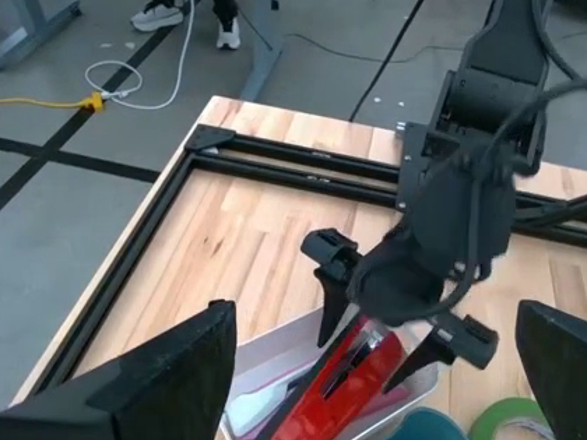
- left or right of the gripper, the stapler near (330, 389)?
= left
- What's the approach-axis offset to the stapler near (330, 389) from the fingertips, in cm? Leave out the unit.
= 24.0
